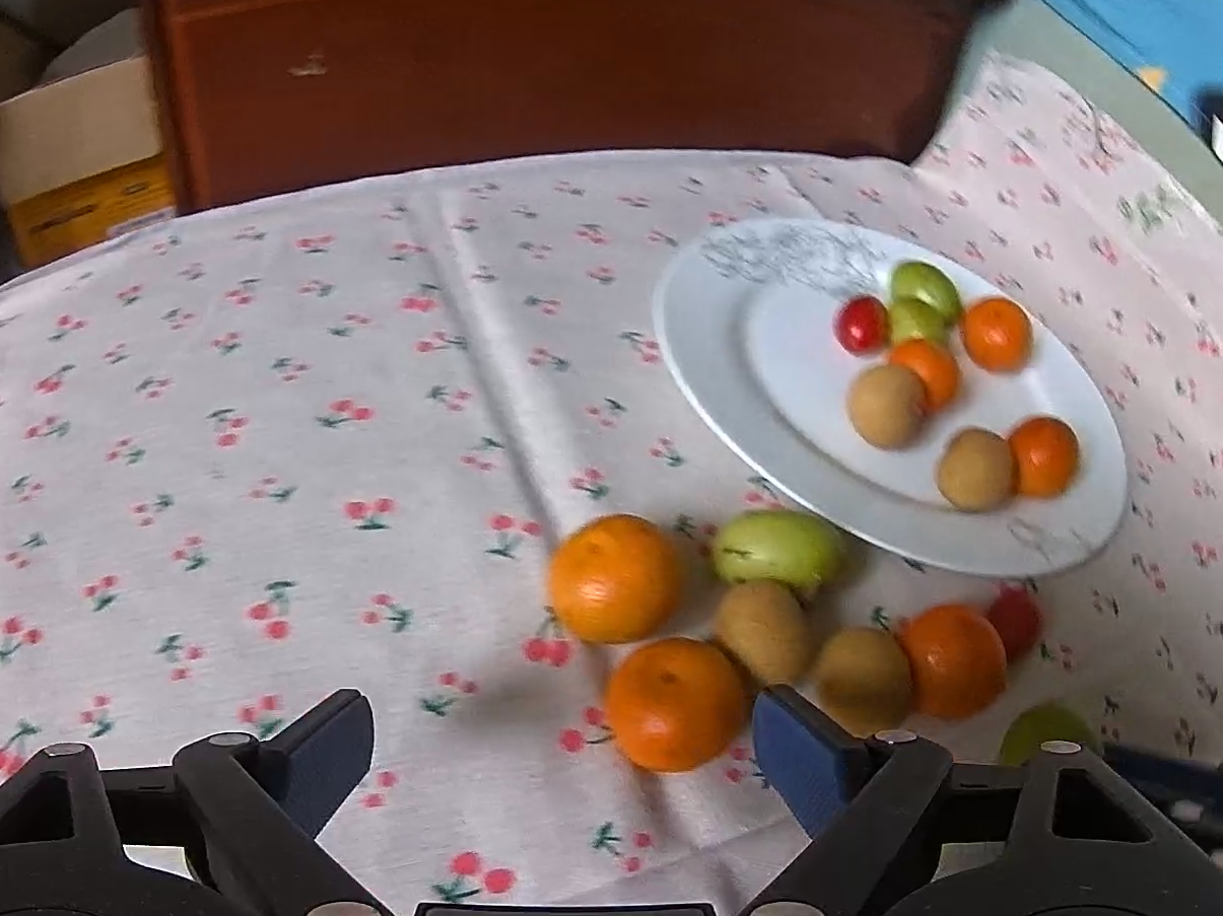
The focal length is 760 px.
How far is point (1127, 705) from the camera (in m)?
0.194
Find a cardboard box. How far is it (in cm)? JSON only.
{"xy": [68, 152], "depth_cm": 35.4}
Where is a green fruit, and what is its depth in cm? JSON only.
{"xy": [777, 548], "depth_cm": 19.8}
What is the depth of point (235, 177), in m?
0.311
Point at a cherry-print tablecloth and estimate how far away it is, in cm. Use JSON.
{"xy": [211, 477], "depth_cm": 22.5}
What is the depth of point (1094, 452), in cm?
25.5
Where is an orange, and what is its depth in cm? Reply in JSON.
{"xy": [673, 705], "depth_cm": 16.8}
